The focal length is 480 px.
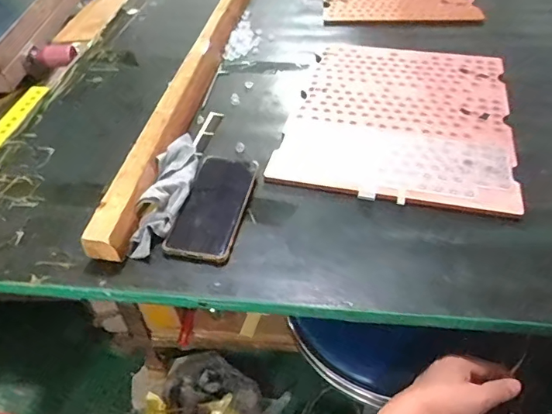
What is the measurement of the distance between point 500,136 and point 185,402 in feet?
2.722

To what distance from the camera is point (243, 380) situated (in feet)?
3.731

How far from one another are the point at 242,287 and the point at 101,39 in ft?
2.152

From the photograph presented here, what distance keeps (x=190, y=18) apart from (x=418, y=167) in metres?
0.638

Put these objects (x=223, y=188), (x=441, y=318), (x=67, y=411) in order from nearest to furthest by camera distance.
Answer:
(x=441, y=318), (x=223, y=188), (x=67, y=411)

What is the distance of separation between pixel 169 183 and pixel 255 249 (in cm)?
13.6

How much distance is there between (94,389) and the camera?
3.996 ft

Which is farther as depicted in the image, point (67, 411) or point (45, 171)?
point (67, 411)

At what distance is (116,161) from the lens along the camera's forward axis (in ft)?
2.146

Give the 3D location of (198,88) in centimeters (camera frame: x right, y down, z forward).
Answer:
(-11.9, -18.1, 73.8)

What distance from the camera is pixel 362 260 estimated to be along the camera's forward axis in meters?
0.523

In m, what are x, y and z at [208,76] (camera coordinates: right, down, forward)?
(-0.111, -0.213, 0.787)

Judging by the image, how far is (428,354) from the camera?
0.544 meters

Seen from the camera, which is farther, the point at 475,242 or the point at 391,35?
the point at 391,35

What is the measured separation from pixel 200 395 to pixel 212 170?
0.655m

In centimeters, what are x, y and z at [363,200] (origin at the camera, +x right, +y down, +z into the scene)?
(10.6, -0.8, 58.0)

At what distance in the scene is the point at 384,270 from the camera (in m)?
0.514

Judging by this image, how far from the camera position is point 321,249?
21.08 inches

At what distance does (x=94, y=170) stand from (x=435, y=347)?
0.484m

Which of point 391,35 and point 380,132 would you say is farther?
point 391,35

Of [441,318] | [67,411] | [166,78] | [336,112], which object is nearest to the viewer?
[441,318]

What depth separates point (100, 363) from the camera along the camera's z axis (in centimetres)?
126.3

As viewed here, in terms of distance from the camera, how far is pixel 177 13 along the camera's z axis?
3.336ft
